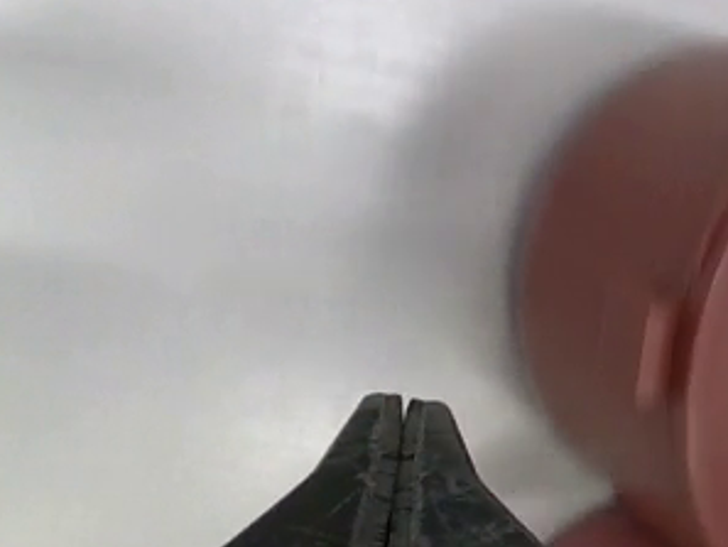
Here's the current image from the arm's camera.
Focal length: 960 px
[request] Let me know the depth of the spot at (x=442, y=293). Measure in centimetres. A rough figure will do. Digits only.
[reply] 27
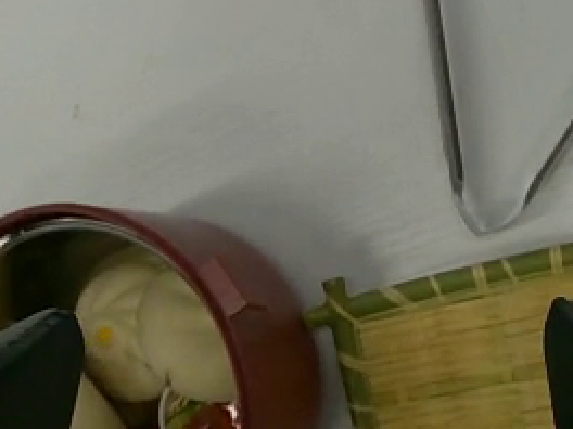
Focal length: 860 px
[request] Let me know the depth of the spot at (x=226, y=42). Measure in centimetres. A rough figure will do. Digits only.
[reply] 38
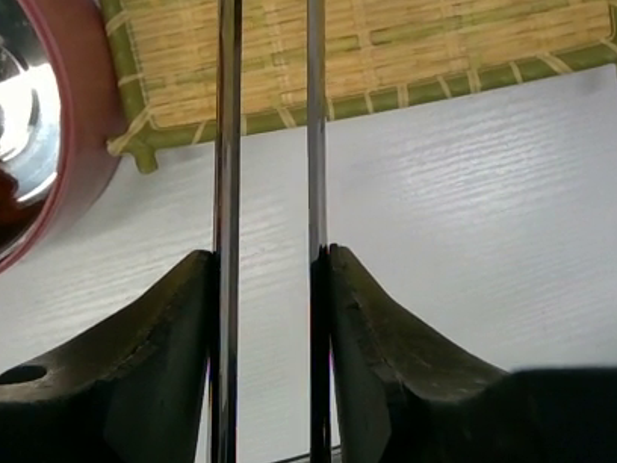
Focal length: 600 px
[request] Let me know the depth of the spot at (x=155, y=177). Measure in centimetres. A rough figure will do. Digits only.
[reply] 27
